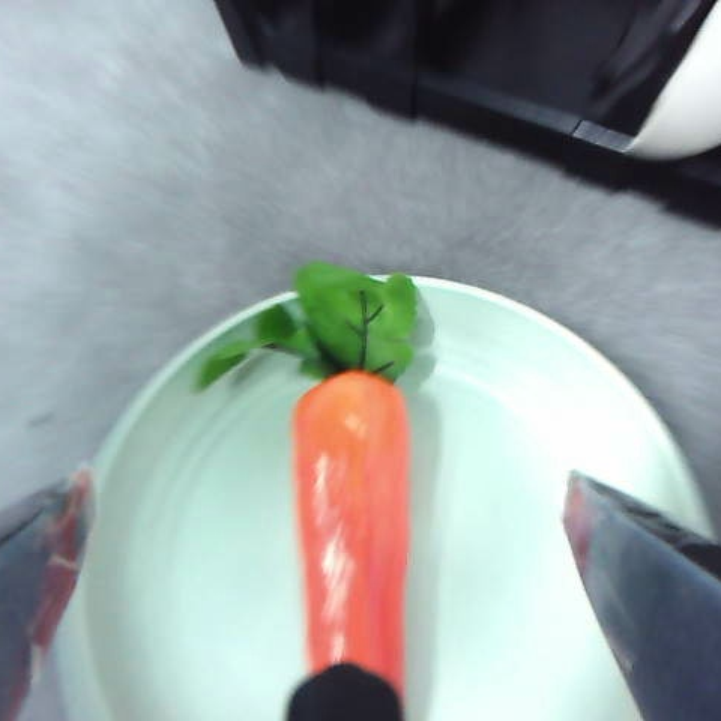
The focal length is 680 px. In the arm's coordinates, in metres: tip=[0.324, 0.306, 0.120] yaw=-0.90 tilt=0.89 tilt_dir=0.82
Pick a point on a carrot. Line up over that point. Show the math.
Carrot: at (352, 526)
Going straight down, the gripper lands at: (376, 569)
Gap right in the image ~ -0.006 m
Gap up in the image ~ 0.011 m
Image right, in the arm's axes = (cos(yaw), sin(yaw)) = (cos(-0.90), sin(-0.90)) = (0.622, -0.783)
Image up, in the arm's axes = (-sin(yaw), cos(yaw)) = (0.783, 0.622)
Move = gap right * image right + gap up * image up = -0.006 * (0.622, -0.783) + 0.011 * (0.783, 0.622) = (0.005, 0.012) m
New position = tip + move = (0.324, 0.306) + (0.005, 0.012) = (0.329, 0.318) m
Distance to move = sqrt(0.005**2 + 0.012**2) = 0.013 m
Lined up to begin with (within 0.02 m)? 0.013 < 0.02, so yes
